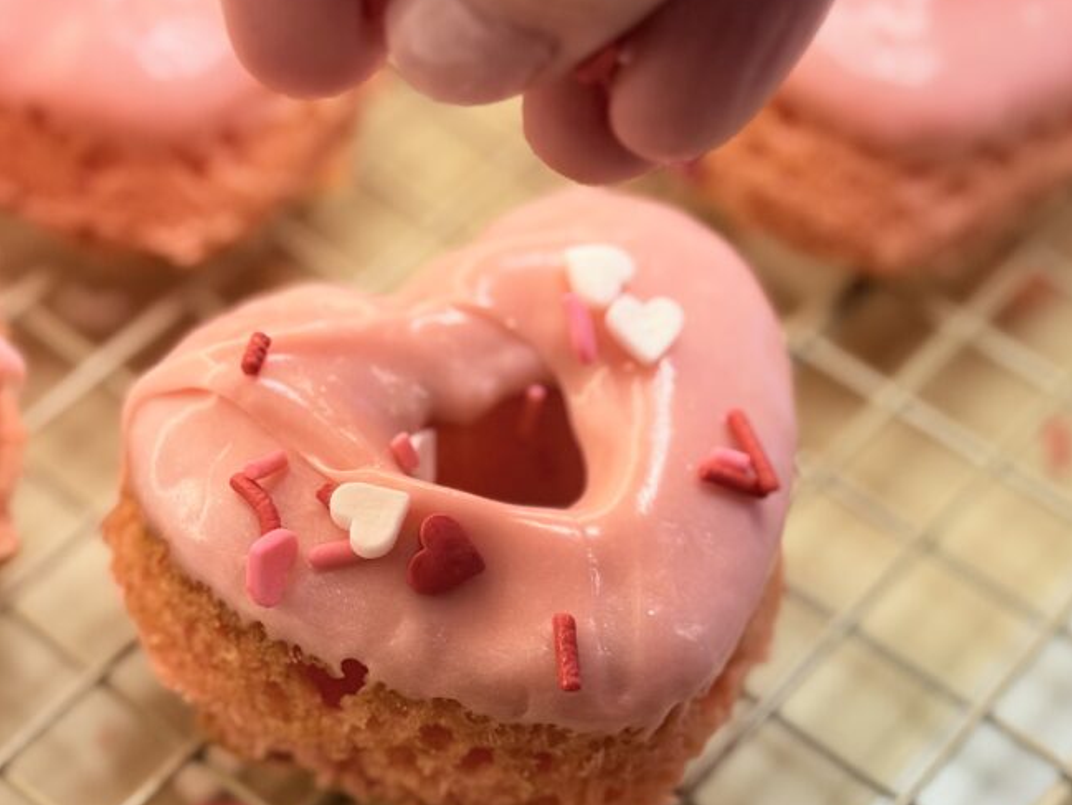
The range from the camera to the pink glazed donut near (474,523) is 10.6 inches.
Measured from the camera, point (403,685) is 10.6 inches away.
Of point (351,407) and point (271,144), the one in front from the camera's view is point (351,407).
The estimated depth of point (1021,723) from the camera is 12.7 inches.
